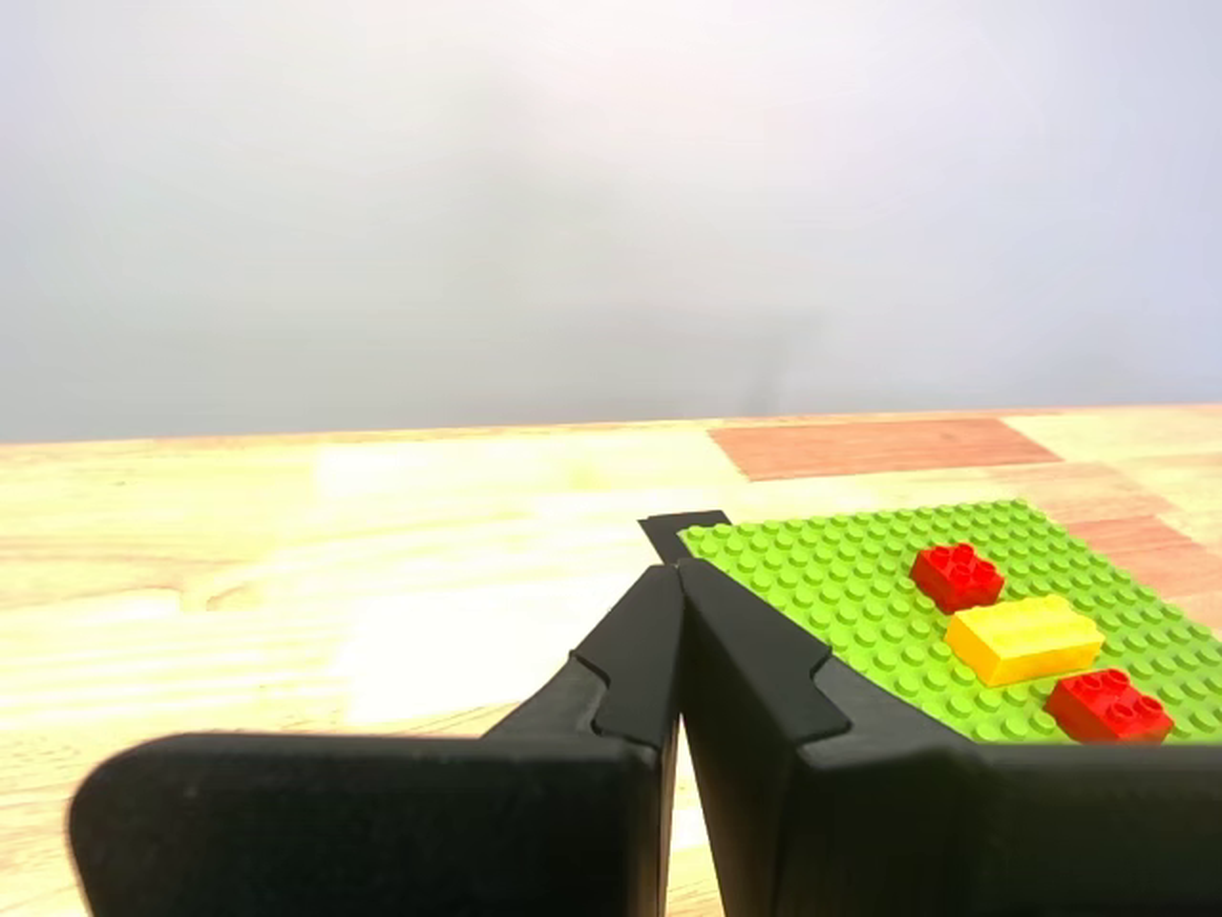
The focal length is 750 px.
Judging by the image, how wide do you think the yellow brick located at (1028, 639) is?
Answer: 0.038 meters
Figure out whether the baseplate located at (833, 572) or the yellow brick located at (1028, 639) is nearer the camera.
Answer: the yellow brick
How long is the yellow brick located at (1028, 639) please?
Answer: 0.069 meters
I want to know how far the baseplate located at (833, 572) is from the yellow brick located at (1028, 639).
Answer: 0.096 meters
